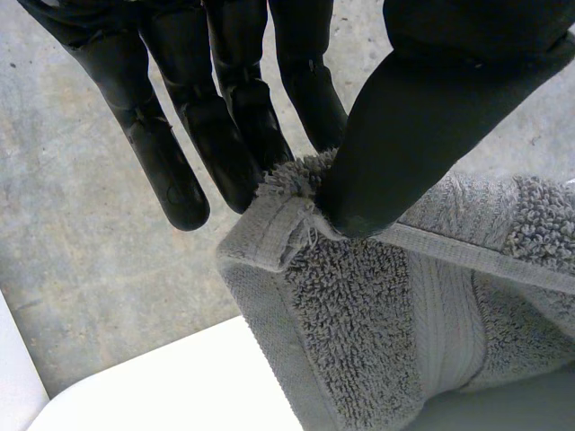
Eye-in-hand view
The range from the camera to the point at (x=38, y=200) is 0.52 m.
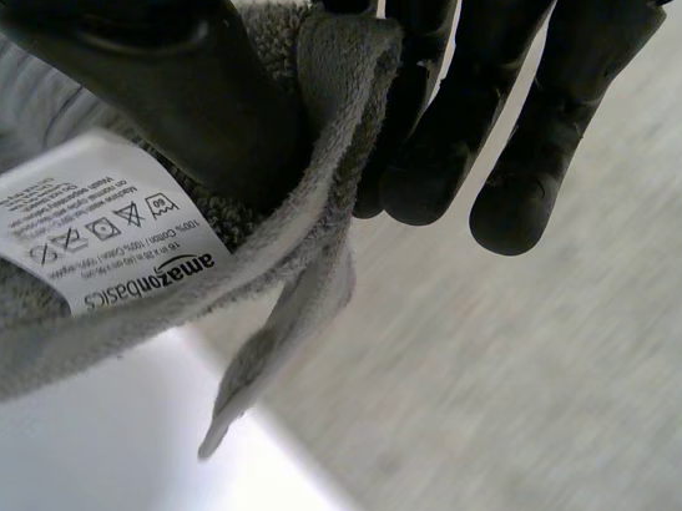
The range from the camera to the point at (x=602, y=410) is 0.53 m.
